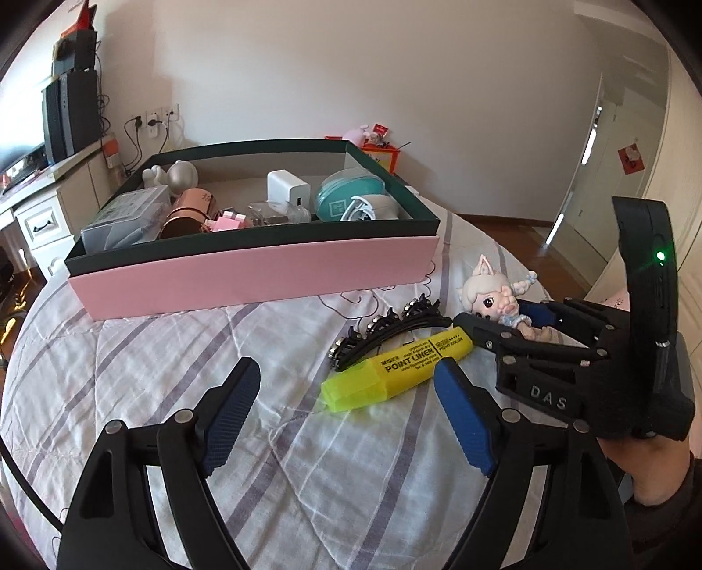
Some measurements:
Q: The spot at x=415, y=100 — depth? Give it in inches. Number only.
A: 46.7
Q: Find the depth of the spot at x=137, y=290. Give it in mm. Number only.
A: 141
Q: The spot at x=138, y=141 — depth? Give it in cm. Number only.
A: 84.4
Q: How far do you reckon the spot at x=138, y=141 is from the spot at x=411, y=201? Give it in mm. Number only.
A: 1351
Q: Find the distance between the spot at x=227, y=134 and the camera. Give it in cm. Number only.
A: 103.3
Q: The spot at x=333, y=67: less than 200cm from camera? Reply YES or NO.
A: YES
